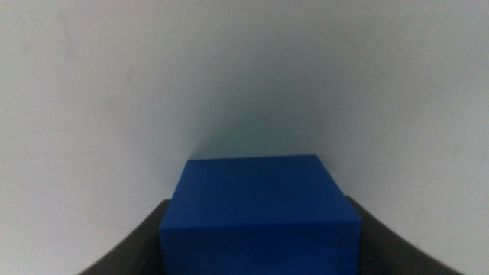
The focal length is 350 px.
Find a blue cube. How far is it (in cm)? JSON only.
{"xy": [262, 218], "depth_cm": 9.5}
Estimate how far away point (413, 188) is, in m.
0.144
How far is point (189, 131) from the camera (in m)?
0.130
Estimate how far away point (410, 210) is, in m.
0.147
